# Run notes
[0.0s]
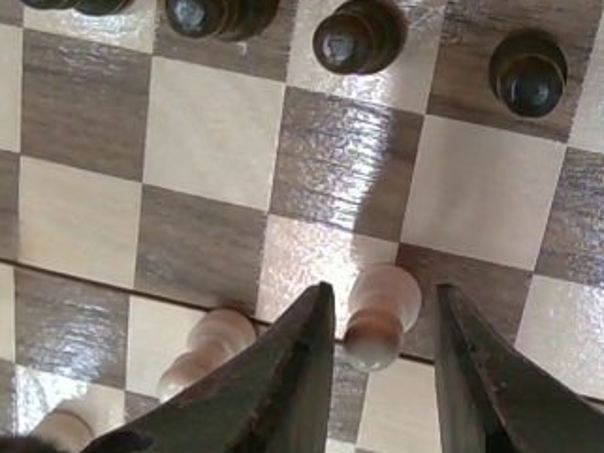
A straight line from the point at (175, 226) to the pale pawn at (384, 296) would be 53 mm long.
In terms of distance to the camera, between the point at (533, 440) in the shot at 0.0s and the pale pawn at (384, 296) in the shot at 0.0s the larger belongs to the pale pawn at (384, 296) in the shot at 0.0s.
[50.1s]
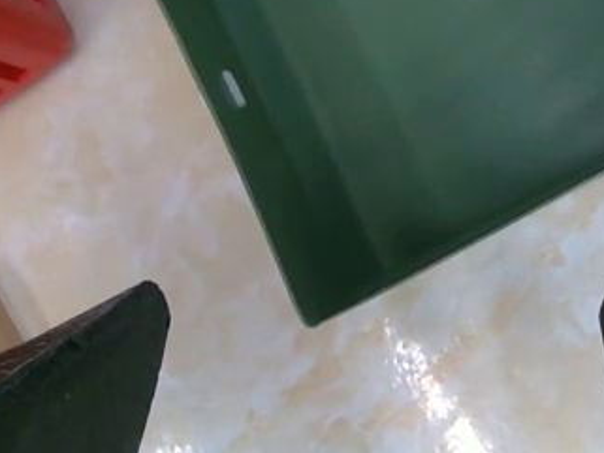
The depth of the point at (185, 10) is 268 mm.
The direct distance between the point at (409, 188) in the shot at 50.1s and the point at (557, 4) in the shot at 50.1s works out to 92 mm.
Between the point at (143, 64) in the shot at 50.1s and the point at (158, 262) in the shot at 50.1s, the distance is 85 mm.
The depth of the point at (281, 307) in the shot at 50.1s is 306 mm.
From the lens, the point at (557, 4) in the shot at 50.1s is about 271 mm away.
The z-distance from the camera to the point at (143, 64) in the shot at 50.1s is 325 mm.
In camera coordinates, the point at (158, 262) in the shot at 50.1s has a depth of 323 mm.
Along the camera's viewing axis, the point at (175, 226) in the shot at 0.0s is 178 mm out.
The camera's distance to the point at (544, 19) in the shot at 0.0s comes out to 141 mm.
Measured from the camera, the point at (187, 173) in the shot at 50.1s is 319 mm away.
